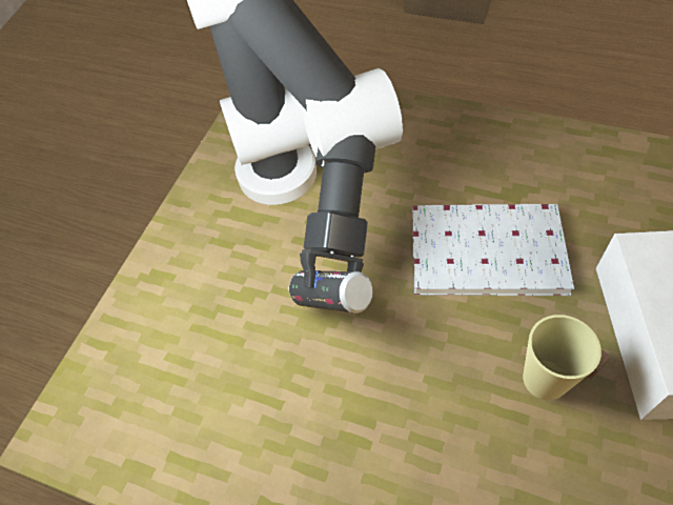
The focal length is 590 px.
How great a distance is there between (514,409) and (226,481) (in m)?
0.39

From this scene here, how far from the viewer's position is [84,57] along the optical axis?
2.60 metres

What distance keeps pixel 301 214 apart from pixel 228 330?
0.24 m

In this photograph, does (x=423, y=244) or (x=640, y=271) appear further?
(x=423, y=244)

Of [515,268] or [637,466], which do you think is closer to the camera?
[637,466]

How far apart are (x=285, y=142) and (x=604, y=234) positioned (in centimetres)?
52.1

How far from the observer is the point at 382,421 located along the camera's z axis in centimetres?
79.5

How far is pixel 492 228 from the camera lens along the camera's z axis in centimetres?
92.9

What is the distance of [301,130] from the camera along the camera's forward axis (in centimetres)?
91.7

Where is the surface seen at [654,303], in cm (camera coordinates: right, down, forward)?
(40.8, 6.5, 75.7)

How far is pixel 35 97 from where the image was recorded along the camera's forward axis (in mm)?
2481

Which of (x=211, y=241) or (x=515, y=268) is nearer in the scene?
(x=515, y=268)

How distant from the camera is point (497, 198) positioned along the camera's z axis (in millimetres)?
985

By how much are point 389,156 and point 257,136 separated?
0.875ft

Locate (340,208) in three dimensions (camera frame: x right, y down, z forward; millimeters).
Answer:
(5, -59, 794)

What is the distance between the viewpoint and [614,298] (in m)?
0.83

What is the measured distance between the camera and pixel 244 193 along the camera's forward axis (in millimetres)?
1027
